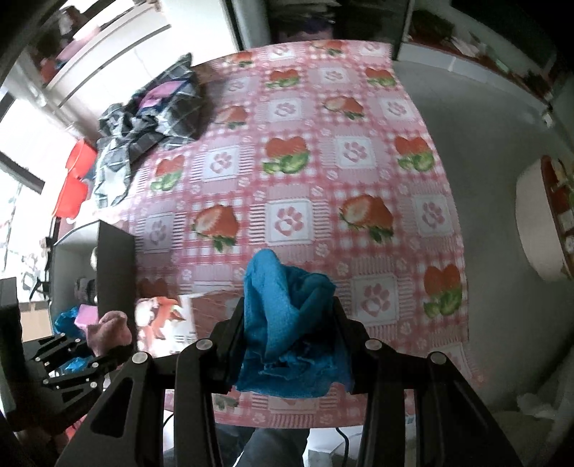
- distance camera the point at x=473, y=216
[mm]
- Approximately 798 millimetres
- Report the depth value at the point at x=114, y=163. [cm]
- Approximately 36.8 centimetres
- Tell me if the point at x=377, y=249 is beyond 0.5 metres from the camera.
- No
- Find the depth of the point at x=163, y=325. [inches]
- Approximately 9.9 inches
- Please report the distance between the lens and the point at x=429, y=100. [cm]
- Approximately 102.8 centimetres
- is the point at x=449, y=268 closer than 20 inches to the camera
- Yes
